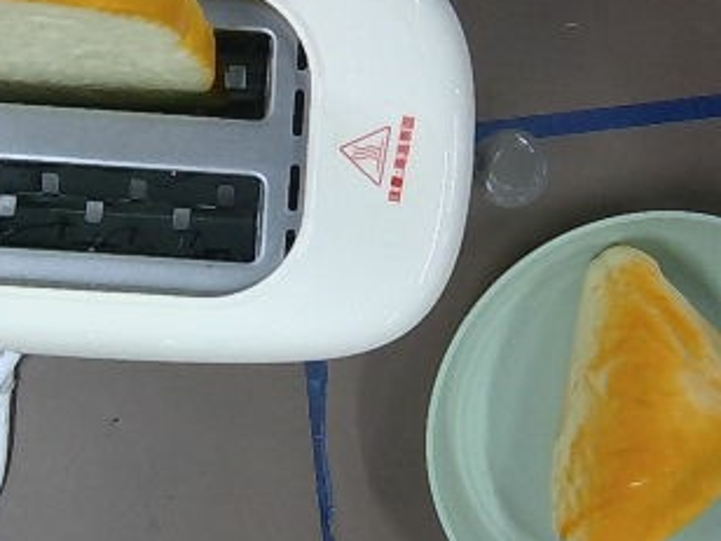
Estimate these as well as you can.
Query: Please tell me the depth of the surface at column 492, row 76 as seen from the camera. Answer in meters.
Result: 0.480
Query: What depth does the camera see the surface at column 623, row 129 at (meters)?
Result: 0.489
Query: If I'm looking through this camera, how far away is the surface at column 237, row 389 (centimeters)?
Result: 49.1
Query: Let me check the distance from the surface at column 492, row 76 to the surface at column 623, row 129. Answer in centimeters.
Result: 6.3
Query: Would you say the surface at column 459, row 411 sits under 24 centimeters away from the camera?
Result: Nope.
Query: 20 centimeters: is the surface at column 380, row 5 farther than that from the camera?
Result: Yep.
